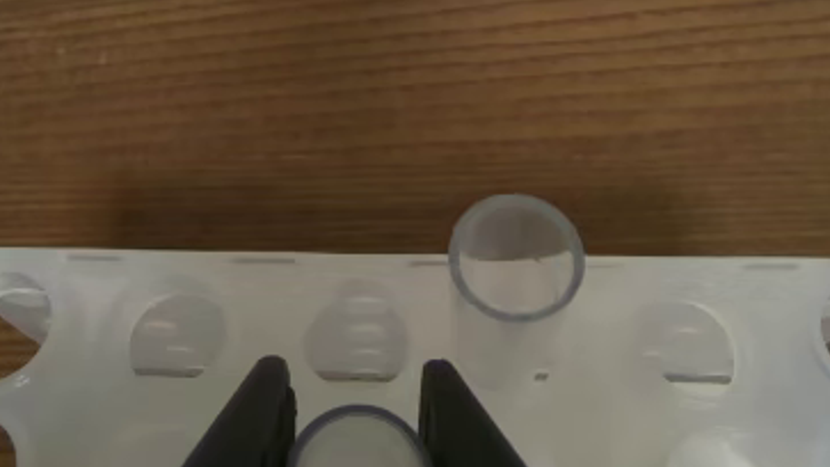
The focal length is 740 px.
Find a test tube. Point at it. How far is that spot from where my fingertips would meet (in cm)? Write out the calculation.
Where the fingertips would meet: at (354, 406), depth ≈ 9.7 cm
Test tube: at (517, 259), depth ≈ 13.7 cm
Ahead = object depth − fingertip depth = 13.7 − 9.7 = 4.0 cm
Right of the fingertips ≈ 3.0 cm
Down from the fingertips ≈ -1.2 cm
Distance = √(ahead² + right² + down²) = √(4.0² + 3.0² + (-1.2)²) = 5.1 cm
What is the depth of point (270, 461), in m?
0.082
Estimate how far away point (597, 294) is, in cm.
13.2
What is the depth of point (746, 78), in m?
0.267
